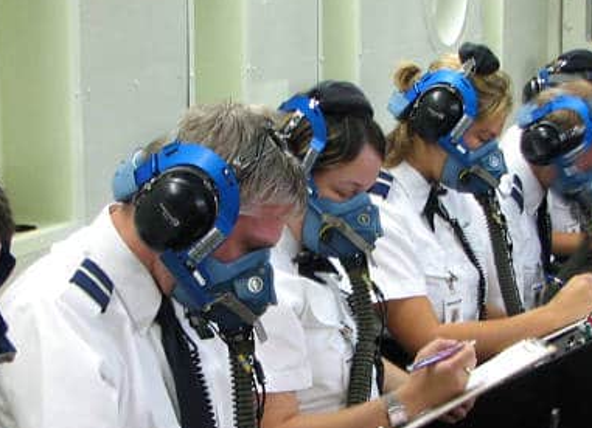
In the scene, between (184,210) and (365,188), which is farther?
(365,188)

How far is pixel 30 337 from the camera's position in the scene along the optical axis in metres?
2.26

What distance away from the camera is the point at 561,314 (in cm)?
373

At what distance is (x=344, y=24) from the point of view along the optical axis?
16.9ft

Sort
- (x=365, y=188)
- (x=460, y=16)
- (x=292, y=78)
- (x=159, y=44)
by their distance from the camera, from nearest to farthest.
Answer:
(x=365, y=188) → (x=159, y=44) → (x=292, y=78) → (x=460, y=16)

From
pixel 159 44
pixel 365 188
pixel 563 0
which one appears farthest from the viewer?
pixel 563 0

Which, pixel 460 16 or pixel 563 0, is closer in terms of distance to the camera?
pixel 460 16

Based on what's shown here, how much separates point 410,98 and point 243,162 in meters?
1.59

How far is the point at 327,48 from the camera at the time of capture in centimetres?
511

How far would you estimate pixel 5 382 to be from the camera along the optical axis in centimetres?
227

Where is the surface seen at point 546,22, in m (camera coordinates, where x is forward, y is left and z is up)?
(7.62, -1.35, 1.04)

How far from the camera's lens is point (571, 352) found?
3035 millimetres

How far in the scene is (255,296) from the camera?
2.39 meters

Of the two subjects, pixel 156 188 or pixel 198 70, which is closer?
pixel 156 188

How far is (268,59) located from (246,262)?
7.13 feet

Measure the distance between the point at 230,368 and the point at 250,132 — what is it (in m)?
0.44

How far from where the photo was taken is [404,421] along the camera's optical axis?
2.93 m

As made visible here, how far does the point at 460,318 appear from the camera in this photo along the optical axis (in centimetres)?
402

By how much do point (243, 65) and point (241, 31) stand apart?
105mm

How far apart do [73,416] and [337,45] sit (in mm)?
3116

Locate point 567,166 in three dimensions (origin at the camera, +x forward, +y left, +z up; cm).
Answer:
(473, -92, 16)

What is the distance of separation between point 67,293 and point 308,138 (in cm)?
85

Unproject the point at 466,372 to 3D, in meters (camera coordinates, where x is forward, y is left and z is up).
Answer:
(3.03, -0.37, -0.35)
